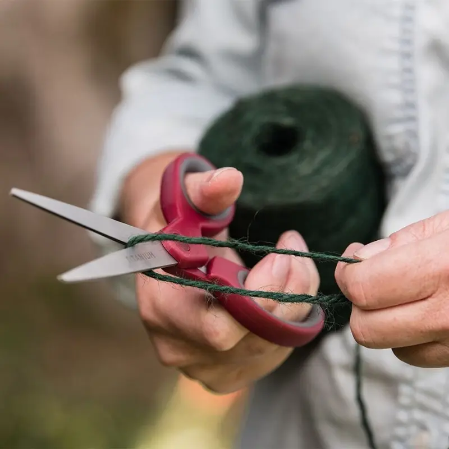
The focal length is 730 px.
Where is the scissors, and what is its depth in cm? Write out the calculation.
Pixel: (178, 253)
Edge pixels: (12, 188), (322, 328)
Apparent size = √((322 − 12)² + (328 − 188)²) = 340 px
Actual size ≈ 14.7 cm
Distance from the camera = focal length × actual size / apparent size = 730 × 14.7 / 340 = 31.6 cm
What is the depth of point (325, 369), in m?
0.417
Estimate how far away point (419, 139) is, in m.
0.400
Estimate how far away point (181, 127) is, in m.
0.477
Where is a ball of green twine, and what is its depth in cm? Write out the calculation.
Pixel: (301, 171)
Edge pixels: (247, 97), (348, 314)
Apparent size = √((348 − 247)² + (314 − 97)²) = 239 px
Actual size ≈ 13.6 cm
Distance from the camera = focal length × actual size / apparent size = 730 × 13.6 / 239 = 41.5 cm
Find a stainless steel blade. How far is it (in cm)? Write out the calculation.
Pixel: (80, 216)
Edge pixels: (10, 191), (145, 233)
Apparent size = √((145 − 10)² + (233 − 191)²) = 141 px
Actual size ≈ 6.1 cm
Distance from the camera = focal length × actual size / apparent size = 730 × 6.1 / 141 = 31.6 cm
